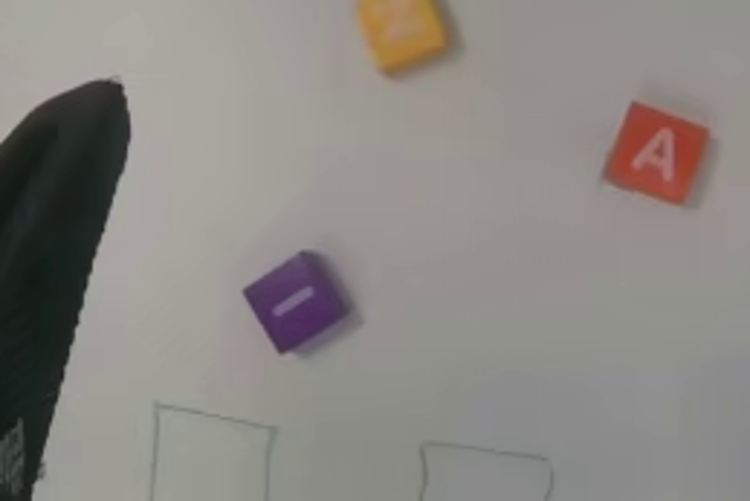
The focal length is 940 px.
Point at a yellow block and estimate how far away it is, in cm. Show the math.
Position in the image: (401, 21)
Edges: (366, 40), (436, 10)
Apparent size = √((436 - 366)² + (40 - 10)²) = 76 px
True size ≈ 2.9 cm
Distance from the camera = focal length · true size / apparent size = 940 · 2.9 / 76 = 35.9 cm
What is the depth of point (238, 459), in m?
0.374
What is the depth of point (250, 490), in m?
0.372
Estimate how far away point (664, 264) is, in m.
0.357
